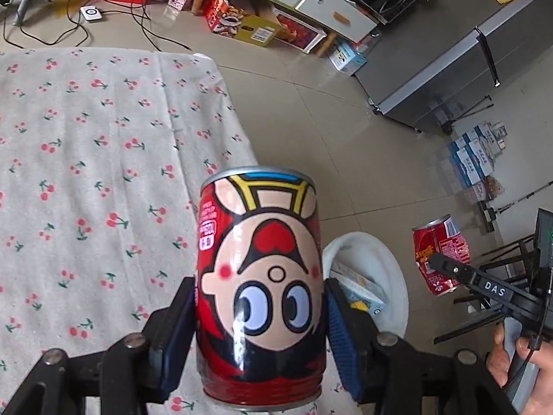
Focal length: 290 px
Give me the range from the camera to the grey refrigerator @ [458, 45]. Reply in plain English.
About 0.992 m.
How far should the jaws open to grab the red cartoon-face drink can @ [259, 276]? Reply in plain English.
roughly 0.044 m
